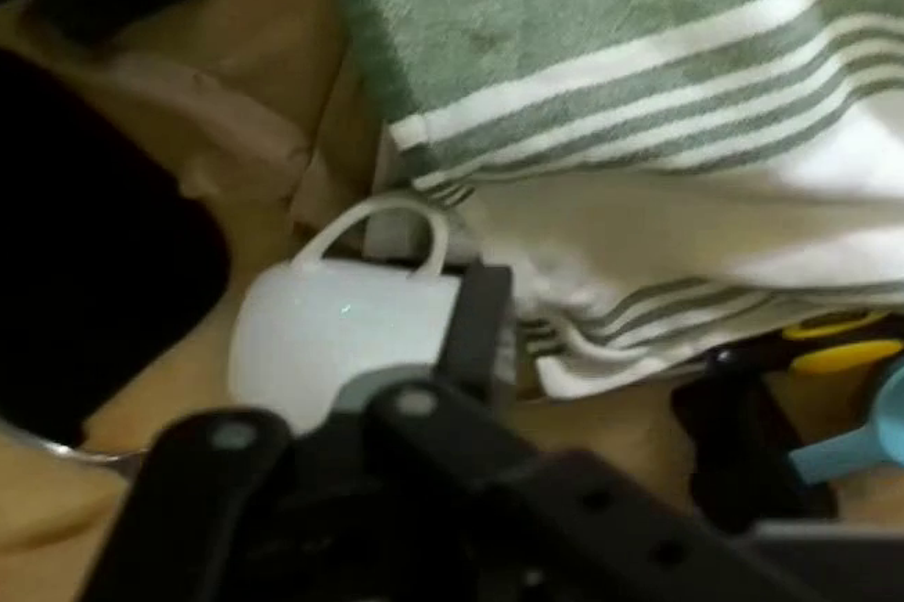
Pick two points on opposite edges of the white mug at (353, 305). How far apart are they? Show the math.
Actual size ~ 9.8 cm
Edges: (228, 374), (445, 256)
Size in pixels = sqrt((445 - 228)**2 + (374 - 256)**2) = 247 px
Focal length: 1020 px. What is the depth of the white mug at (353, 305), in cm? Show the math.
Distance = focal length * actual size / size in pixels = 1020 * 9.8 / 247 = 40.5 cm
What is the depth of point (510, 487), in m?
0.09
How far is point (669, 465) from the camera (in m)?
0.52
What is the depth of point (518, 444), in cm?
10.4
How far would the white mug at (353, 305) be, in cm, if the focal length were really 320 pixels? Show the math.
Distance = focal length * actual size / size in pixels = 320 * 9.8 / 247 = 12.7 cm
